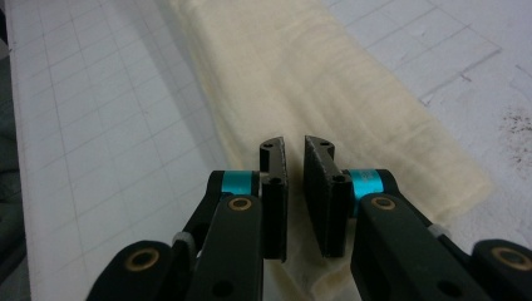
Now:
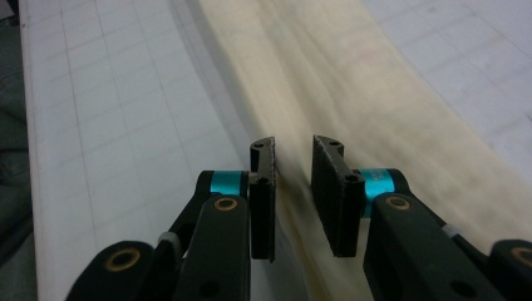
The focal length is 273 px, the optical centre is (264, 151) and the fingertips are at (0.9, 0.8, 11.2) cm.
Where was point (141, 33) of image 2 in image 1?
[114, 43]
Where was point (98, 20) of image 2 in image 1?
[76, 37]
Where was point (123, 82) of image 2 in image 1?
[99, 89]
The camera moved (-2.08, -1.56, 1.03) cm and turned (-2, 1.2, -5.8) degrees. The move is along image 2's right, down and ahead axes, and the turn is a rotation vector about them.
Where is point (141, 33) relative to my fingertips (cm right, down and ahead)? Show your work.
Match in image 1: (114, 43)
Lens distortion: small
With the camera's turn undone = (114, 43) rotated by (2, -1.2, 5.8) degrees = (117, 15)
Shift in x = 117 - 141 = -24 px
Pixels from centre = 117 - 264 = -147 px
Depth = (focal length * move right - pixels from centre * move ahead) / shift = (273 * (-2.08) - (-147) * 1.03) / (-24) = (-567.84 - (-151.41)) / (-24) = -416.43 / (-24) = 17.4 cm
Right of the camera: about -8.0 cm
Down from the camera: about -7.6 cm
Offset = (right, down, depth) - fingertips = (-8.0, -7.6, 17.4) - (0.9, 0.8, 11.2) = (-8.9, -8.4, 6.2) cm
Between the fingers? no
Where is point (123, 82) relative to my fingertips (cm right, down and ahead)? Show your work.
Match in image 1: (99, 89)
Lens distortion: small
With the camera's turn undone = (99, 89) rotated by (2, -1.2, 5.8) degrees = (97, 61)
Shift in x = 97 - 123 = -26 px
Pixels from centre = 97 - 264 = -167 px
Depth = (focal length * move right - pixels from centre * move ahead) / shift = (273 * (-2.08) - (-167) * 1.03) / (-26) = (-567.84 - (-172.01)) / (-26) = -395.83 / (-26) = 15.2 cm
Right of the camera = (x - centre x) * depth / focal length = (123 - 264) * 15.2 / 273 = -7.9 cm
Down from the camera = (y - centre y) * depth / focal length = (82 - 151) * 15.2 / 273 = -3.8 cm
Offset = (right, down, depth) - fingertips = (-7.9, -3.8, 15.2) - (0.9, 0.8, 11.2) = (-8.8, -4.6, 4.0) cm
Between the fingers? no
